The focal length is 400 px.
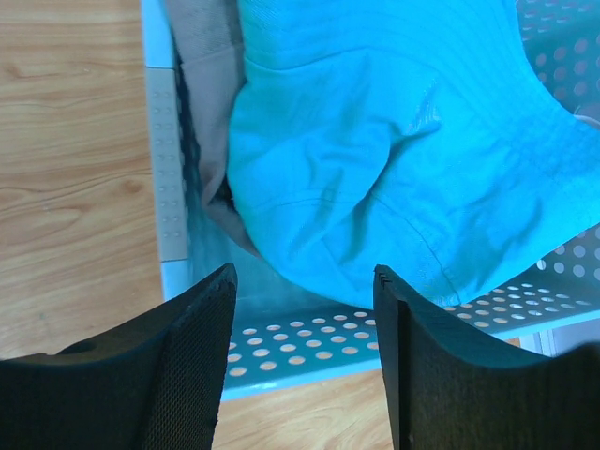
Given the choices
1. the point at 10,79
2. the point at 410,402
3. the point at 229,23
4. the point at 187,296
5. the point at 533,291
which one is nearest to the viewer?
the point at 410,402

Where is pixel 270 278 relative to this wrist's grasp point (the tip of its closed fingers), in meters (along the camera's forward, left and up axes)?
(0.120, 0.022, -0.017)

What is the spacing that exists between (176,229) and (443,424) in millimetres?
133

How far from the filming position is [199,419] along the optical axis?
4.10 inches

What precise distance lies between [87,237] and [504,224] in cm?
24.3

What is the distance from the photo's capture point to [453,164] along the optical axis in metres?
0.235

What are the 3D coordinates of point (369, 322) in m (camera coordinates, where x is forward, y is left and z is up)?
(0.251, -0.044, -0.061)

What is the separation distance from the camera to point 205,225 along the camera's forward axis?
0.828 feet

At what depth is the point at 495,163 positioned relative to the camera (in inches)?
9.39

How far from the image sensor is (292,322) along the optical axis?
25.4 centimetres

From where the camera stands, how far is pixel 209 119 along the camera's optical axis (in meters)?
0.177

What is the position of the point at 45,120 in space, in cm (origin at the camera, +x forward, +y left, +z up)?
(22.8, 14.0, 5.8)

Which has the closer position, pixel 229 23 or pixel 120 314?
pixel 229 23

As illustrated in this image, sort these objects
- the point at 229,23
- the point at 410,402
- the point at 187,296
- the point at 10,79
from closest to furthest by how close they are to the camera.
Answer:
the point at 410,402, the point at 187,296, the point at 229,23, the point at 10,79

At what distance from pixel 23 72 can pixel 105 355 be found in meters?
0.220

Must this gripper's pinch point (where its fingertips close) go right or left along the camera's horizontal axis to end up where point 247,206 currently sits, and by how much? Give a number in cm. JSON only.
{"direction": "left", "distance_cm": 2.8}

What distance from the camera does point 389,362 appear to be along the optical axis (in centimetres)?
11.4

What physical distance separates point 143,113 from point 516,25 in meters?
0.229

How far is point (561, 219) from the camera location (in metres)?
0.223

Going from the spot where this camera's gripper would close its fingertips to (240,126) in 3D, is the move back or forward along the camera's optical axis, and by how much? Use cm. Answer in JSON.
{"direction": "forward", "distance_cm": 3.2}

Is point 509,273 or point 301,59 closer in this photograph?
point 301,59

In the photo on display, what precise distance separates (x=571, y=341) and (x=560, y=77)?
0.263 m

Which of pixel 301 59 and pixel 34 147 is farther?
pixel 34 147

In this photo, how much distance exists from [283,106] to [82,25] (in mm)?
135

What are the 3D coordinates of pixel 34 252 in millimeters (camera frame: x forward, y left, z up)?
(231, 147, -15)

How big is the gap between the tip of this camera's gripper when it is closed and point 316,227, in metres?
0.072

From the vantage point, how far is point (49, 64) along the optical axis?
22.7 cm
